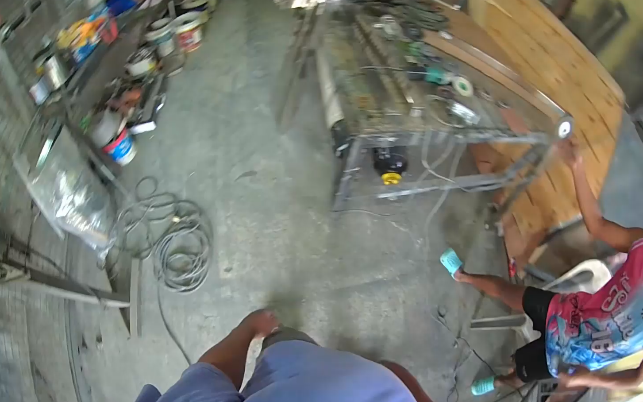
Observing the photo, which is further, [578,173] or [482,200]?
[482,200]

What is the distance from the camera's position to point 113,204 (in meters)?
1.30

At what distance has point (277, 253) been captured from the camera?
1.40 m

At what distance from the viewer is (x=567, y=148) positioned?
0.67 meters

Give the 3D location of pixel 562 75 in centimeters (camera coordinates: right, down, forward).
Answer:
(162.7, -88.6, 116.0)

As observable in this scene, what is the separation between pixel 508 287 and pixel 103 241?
7.029 feet

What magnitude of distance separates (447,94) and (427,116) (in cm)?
21.6

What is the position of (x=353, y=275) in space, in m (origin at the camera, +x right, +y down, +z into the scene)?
(0.166, 0.393, 1.408)

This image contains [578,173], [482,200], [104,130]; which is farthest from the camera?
[482,200]

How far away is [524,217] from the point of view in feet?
4.67

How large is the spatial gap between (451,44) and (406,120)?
2.469 feet

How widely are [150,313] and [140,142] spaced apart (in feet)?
3.78

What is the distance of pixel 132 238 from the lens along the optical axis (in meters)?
1.34

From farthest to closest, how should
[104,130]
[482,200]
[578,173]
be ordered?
[482,200] > [104,130] > [578,173]

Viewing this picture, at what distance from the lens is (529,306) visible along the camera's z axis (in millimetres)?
838

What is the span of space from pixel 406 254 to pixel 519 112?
3.276 ft

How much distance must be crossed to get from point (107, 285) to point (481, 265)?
2.26m

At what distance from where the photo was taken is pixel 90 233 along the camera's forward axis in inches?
45.93

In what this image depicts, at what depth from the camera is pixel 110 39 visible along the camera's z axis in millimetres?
992

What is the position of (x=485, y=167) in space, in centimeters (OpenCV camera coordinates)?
(123.0, -25.6, 177.4)

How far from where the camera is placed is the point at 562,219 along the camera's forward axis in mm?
1193

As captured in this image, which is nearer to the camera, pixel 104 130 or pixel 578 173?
pixel 578 173
